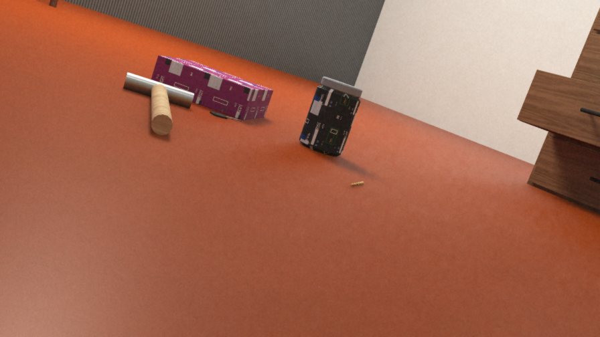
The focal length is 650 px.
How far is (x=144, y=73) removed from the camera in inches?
54.03

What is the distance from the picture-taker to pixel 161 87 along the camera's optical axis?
1002mm

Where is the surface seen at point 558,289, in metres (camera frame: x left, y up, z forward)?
(-0.274, -0.129, 0.688)

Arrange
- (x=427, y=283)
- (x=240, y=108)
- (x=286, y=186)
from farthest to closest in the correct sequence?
(x=240, y=108) > (x=286, y=186) > (x=427, y=283)

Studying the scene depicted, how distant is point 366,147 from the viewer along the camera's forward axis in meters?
1.446

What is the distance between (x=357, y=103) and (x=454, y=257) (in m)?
0.475

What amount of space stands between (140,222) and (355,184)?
1.575 ft

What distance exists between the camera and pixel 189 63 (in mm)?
1231

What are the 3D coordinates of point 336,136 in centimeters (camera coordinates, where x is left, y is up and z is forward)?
(-6.1, 5.3, 109.0)

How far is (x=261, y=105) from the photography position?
1268 millimetres

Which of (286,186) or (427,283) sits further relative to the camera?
(286,186)

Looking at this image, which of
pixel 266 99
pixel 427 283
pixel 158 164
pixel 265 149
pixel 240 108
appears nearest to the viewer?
pixel 427 283

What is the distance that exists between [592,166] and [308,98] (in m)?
1.044

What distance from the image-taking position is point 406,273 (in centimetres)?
54.7

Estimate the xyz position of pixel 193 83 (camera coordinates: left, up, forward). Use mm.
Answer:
(193, 154, 1172)

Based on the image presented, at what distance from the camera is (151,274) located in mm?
364

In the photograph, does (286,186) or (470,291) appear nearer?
(470,291)

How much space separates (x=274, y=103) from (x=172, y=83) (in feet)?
1.894

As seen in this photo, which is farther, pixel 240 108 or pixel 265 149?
pixel 240 108

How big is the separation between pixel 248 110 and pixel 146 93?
208mm

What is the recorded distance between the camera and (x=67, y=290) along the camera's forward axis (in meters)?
0.311

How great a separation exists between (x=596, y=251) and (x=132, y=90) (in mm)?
808

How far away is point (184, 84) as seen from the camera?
1.175m
